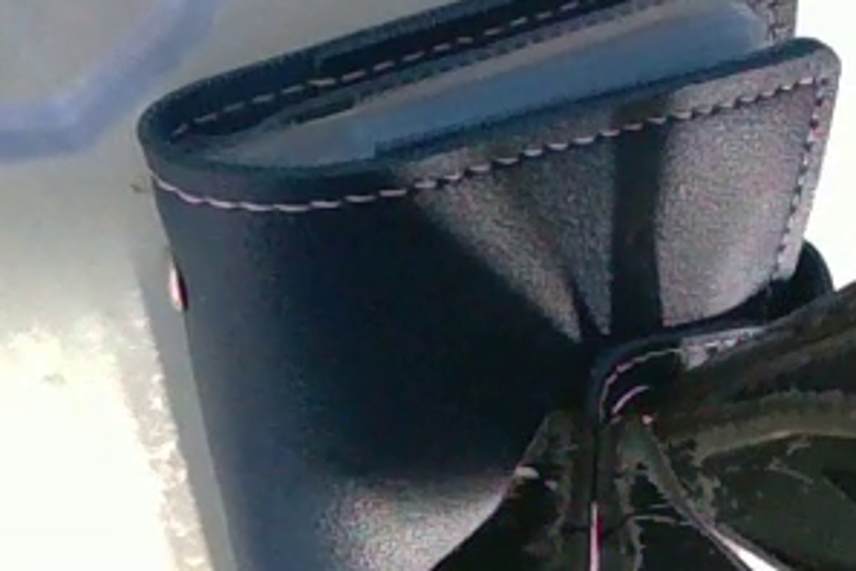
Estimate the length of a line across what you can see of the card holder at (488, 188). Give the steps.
True span ~ 7.3 cm
Opposite edges: (196, 383), (811, 197)
Span in the image = sqrt((811 - 196)**2 + (383 - 197)**2) = 643 px
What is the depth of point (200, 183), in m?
0.11
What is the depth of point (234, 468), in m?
0.13
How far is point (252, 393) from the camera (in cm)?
12.3
